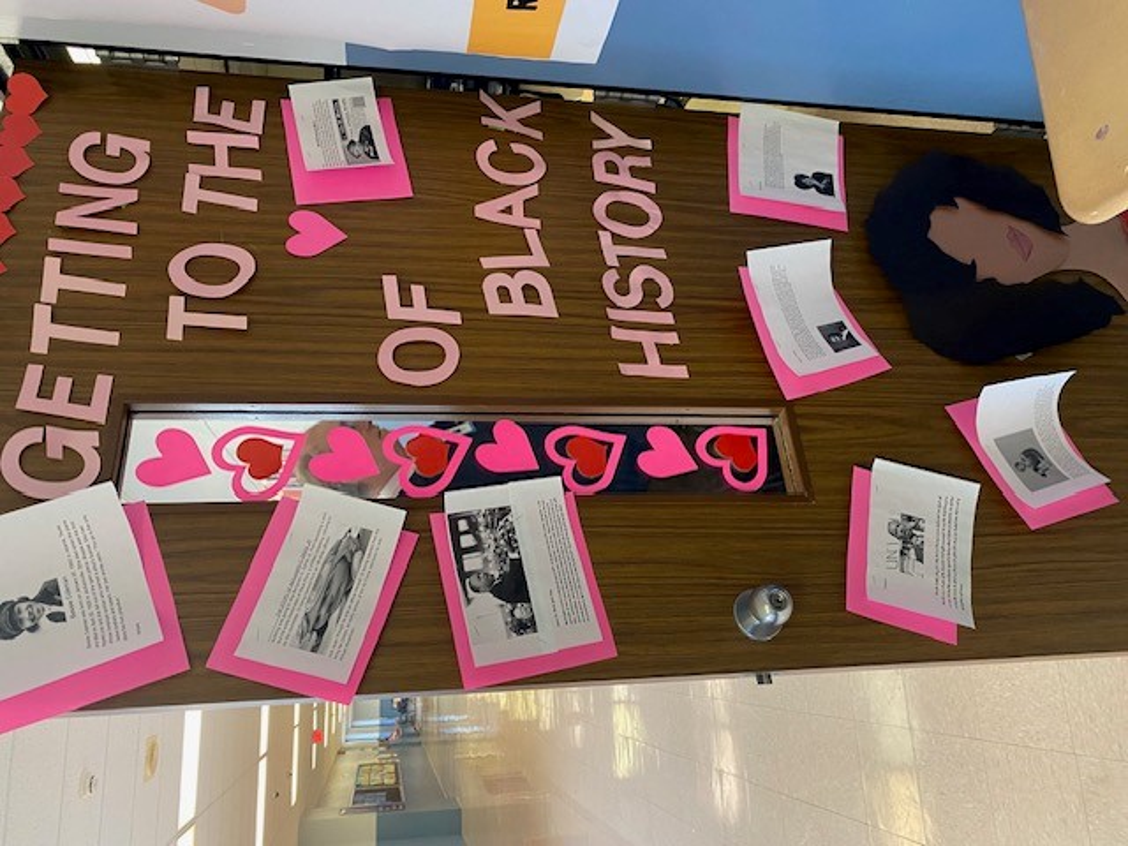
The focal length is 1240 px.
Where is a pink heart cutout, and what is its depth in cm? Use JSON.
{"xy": [242, 466], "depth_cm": 194.8}
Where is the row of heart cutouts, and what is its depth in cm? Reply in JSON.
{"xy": [448, 452], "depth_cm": 203.0}
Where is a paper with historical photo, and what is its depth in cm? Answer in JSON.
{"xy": [323, 586], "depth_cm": 185.8}
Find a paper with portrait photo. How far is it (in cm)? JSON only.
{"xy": [519, 582], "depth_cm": 192.2}
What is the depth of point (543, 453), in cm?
205.6
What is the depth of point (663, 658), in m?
1.917
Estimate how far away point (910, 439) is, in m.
2.171
